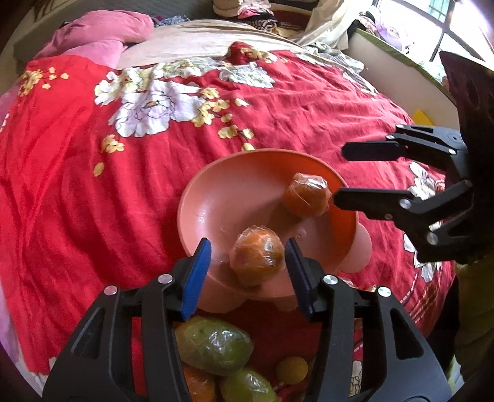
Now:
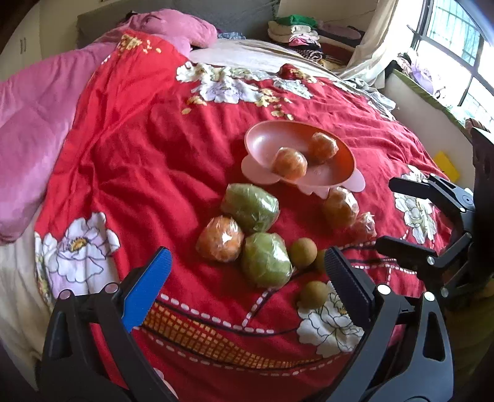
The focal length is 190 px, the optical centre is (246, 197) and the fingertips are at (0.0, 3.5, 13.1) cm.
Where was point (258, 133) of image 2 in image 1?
[201, 194]
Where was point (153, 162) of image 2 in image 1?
[81, 277]
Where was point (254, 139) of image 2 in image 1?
[196, 210]
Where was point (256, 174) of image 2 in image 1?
[211, 301]
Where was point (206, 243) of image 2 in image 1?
out of view
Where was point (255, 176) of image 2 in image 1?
[209, 305]
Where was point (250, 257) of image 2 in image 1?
out of view
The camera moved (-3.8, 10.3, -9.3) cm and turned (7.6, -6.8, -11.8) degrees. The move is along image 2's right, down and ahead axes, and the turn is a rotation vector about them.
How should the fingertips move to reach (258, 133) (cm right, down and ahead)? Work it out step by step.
Match in image 1: (201, 194)
Lens distortion: small
Without the rotation = (201, 194) rotated by (-7.6, 6.8, 11.8) degrees = (223, 212)
Parallax in y = 212 - 133 = 79 px
Pixels from centre = 212 - 197 = 15 px
Depth = (focal length × move down - pixels from centre × move ahead) / parallax = (190 × 10.3 - 15 × (-9.3)) / 79 = (1957 - (-139.5)) / 79 = 2096.5 / 79 = 26.5 cm
Right of the camera ≈ 1.7 cm
Down from the camera ≈ -9.4 cm
From the fingertips = (right, down, depth) - fingertips = (1.7, -9.4, 26.5) - (0.0, 3.5, 13.1) = (1.7, -12.9, 13.4) cm
Would closing now pinch that exact spot? no
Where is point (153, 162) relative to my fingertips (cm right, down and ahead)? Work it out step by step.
Match in image 1: (81, 277)
Lens distortion: too large to triangulate
Depth ≈ 21.7 cm
Right of the camera ≈ -11.8 cm
Down from the camera ≈ -4.4 cm
From the fingertips = (right, down, depth) - fingertips = (-11.8, -4.4, 21.7) - (0.0, 3.5, 13.1) = (-11.8, -7.9, 8.6) cm
Would closing now pinch that exact spot? no
